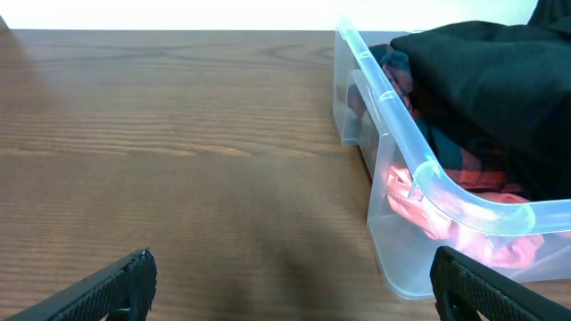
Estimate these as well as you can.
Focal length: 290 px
1. From where this photo was taken, how far away is point [214, 239]?
A. 0.25 m B. 0.17 m C. 0.37 m
A.
2. How far does the camera sit from point [142, 196]?
A. 0.28 m B. 0.15 m C. 0.08 m
A.
3. From where this photo was taken, how far away is point [293, 27]?
A. 0.33 m B. 0.56 m C. 0.19 m
B.
4. Between point [168, 161] and point [436, 261], which is nearer the lens?
A. point [168, 161] B. point [436, 261]
B.
